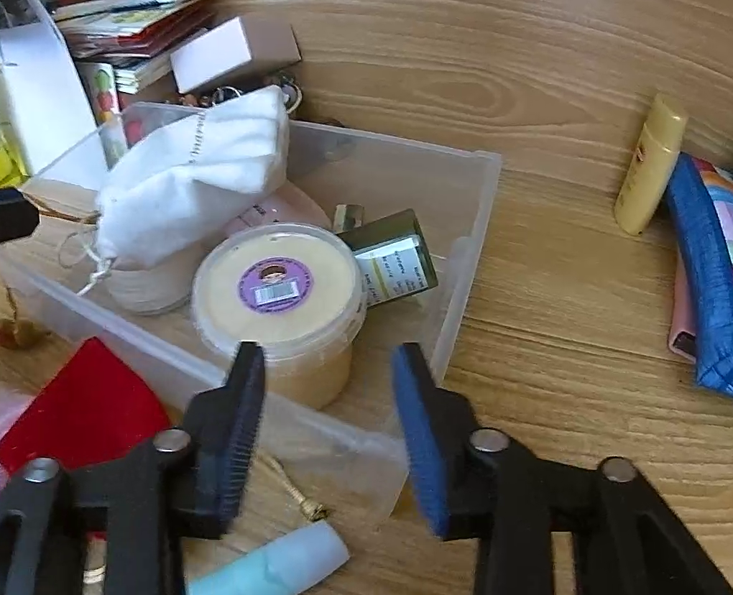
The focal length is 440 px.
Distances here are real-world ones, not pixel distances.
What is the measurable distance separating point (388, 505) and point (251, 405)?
99 mm

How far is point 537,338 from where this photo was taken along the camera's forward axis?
9.26 inches

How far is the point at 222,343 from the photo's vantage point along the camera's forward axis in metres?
0.152

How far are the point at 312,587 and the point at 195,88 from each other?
31.6 centimetres

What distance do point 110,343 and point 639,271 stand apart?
0.318 meters

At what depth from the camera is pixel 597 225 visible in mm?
297

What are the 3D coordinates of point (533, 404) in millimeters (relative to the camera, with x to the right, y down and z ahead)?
(84, 55, 208)

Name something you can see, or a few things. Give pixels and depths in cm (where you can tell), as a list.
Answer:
- white drawstring pouch (197, 180): 16.3 cm
- red pouch (82, 410): 15.5 cm
- yellow bottle (649, 173): 24.9 cm
- clear plastic bin (466, 266)
- purple label (279, 295): 16.5 cm
- green box (394, 259): 20.4 cm

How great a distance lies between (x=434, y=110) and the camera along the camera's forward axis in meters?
0.320

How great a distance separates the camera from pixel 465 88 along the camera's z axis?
301 millimetres

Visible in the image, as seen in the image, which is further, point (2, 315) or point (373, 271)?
point (2, 315)

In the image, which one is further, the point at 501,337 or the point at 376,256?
the point at 501,337

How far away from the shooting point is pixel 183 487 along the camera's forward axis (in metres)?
0.069

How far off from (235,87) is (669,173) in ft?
1.034

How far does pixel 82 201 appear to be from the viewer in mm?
250

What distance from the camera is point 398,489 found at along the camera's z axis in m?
0.140

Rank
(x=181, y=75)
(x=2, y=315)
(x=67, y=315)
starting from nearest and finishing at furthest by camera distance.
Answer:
(x=67, y=315) → (x=2, y=315) → (x=181, y=75)

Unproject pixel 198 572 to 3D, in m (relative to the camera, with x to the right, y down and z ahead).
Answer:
(-0.066, 0.118, 0.151)
